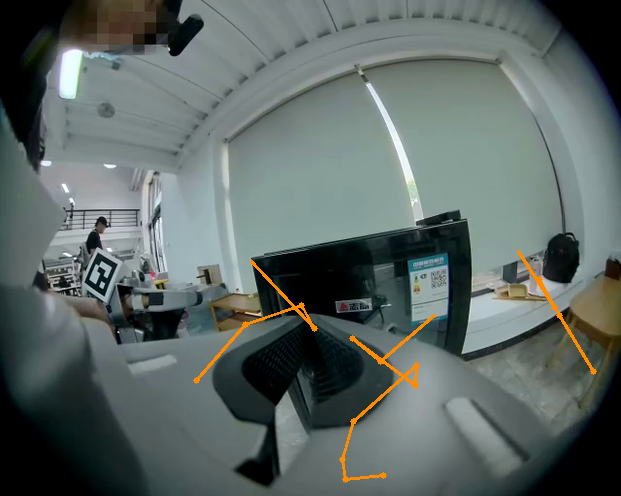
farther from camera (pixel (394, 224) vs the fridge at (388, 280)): pixel (394, 224)
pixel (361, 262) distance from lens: 0.207 meters
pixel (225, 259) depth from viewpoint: 1.369 meters
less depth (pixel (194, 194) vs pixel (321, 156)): pixel (321, 156)
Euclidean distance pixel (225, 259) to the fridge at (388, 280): 1.525 meters
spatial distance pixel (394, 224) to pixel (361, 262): 0.866 meters
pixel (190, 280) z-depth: 1.768 meters
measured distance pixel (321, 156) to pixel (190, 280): 2.311 meters
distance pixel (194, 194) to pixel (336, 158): 1.740 meters
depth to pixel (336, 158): 1.000 meters
